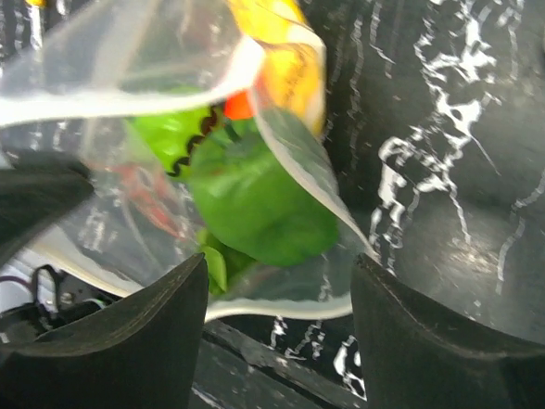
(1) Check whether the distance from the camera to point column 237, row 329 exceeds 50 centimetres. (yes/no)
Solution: no
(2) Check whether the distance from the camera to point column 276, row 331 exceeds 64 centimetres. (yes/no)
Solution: no
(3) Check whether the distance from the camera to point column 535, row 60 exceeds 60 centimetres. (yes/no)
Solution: no
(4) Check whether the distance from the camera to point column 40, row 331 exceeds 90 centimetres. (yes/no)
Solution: no
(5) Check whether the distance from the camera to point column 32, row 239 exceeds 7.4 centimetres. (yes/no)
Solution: yes
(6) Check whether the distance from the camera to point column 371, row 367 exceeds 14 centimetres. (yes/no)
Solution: no
